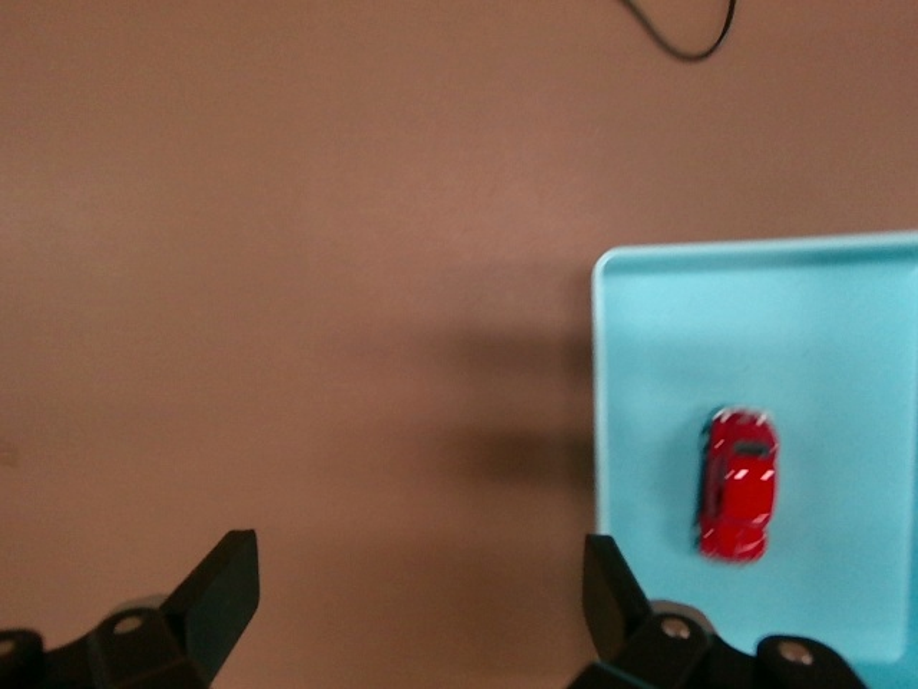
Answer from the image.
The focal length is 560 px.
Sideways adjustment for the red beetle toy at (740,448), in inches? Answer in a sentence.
The left-right offset of the red beetle toy at (740,448) with respect to the end effector is 7.9 inches to the right.

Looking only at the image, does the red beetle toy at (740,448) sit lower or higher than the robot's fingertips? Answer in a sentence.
The red beetle toy at (740,448) is higher in the image.

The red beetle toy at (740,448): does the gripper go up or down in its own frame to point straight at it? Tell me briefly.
Move down.

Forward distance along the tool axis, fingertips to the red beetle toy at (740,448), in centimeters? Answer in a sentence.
For the fingertips to be even with the red beetle toy at (740,448), the arm must advance 20.3 centimeters.

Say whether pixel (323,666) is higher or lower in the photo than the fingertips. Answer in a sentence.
Pixel (323,666) is lower in the photo.

